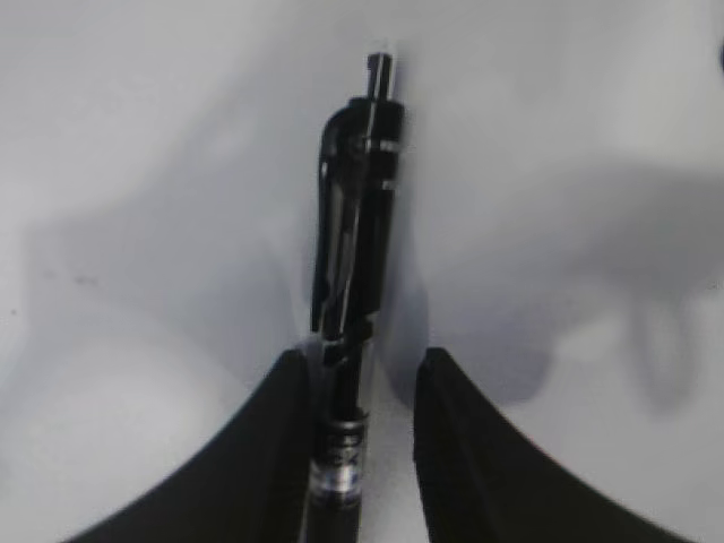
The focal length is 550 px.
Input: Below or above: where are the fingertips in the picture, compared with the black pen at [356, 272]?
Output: below
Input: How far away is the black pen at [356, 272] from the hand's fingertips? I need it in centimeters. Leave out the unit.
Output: 2.3
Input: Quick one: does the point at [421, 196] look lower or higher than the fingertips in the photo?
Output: higher
